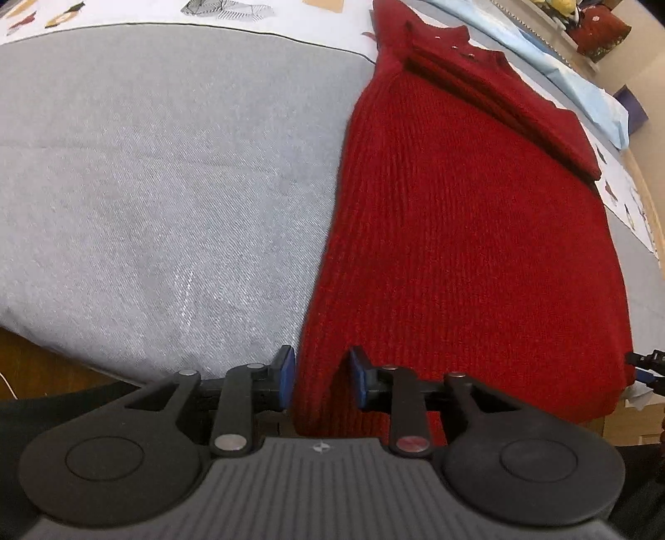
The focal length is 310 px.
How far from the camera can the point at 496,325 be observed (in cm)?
20.5

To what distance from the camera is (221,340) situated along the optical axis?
0.17 meters

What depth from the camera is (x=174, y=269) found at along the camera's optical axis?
171 millimetres

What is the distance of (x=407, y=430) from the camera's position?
6.6 cm

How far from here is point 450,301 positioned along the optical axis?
20.1cm

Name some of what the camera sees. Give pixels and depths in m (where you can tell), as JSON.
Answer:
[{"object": "light blue sheet", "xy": [580, 82]}, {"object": "red ribbed knit sweater", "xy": [457, 232], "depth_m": 0.225}, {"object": "grey cloth-covered table", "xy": [145, 165], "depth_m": 0.184}]

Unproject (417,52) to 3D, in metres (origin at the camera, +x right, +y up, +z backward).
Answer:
(0.115, 0.280, -0.292)

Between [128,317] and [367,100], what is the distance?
0.26m

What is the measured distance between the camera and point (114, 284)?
0.517 feet

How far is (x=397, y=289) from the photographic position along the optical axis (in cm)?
19.4

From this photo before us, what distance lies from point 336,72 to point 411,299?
24.3 cm

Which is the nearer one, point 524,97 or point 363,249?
point 363,249

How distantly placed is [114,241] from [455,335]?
233mm

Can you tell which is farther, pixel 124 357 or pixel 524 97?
pixel 524 97

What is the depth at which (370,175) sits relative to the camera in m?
0.22

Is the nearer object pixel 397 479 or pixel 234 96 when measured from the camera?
pixel 397 479

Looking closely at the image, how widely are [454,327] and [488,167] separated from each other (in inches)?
7.15

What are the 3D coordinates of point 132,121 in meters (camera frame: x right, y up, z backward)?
(-0.155, 0.127, -0.190)
